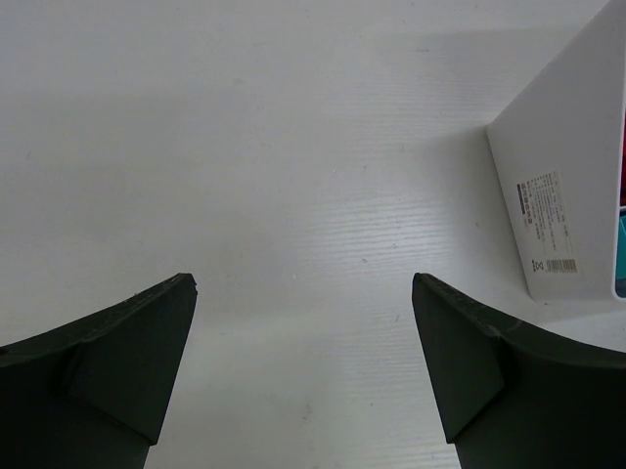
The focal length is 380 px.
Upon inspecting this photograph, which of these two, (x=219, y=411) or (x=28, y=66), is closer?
(x=219, y=411)

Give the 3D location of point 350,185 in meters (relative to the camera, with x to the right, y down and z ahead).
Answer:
(0.025, -0.039, 0.275)

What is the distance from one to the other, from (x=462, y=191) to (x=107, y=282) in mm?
254

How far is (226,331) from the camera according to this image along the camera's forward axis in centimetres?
24.7

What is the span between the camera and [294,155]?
0.903 feet

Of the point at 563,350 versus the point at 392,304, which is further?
the point at 392,304

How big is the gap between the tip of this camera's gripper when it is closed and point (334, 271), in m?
0.113

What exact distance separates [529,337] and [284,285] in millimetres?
187

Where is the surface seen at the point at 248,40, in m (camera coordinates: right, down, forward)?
(-0.051, -0.153, 0.291)

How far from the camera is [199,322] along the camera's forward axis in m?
0.247

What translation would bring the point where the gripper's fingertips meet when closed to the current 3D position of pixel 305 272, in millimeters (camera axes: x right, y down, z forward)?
(-1, 5, 110)

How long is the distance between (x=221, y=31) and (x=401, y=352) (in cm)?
27.0

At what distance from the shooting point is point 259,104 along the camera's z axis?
0.921ft

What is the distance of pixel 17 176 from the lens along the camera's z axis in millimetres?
254

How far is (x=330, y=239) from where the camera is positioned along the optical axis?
265 mm

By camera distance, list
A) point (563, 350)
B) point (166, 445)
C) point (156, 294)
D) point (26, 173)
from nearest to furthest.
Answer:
point (563, 350)
point (156, 294)
point (166, 445)
point (26, 173)

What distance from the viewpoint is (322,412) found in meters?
0.243

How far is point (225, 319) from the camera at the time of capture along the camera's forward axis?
24.9 centimetres

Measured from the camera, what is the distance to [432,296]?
4.85 inches

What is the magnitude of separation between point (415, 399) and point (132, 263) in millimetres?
206

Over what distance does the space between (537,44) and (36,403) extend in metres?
0.390

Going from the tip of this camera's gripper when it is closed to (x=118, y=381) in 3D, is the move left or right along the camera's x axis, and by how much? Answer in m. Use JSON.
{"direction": "left", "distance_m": 0.042}

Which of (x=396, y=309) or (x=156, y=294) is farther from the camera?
(x=396, y=309)

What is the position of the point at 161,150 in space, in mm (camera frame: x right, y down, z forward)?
(-108, -63, 267)

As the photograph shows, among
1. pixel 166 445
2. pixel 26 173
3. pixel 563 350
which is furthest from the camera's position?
pixel 26 173

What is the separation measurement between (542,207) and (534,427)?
216mm

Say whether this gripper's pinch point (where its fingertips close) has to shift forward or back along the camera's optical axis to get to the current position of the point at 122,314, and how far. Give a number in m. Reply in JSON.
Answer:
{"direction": "back", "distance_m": 0.049}
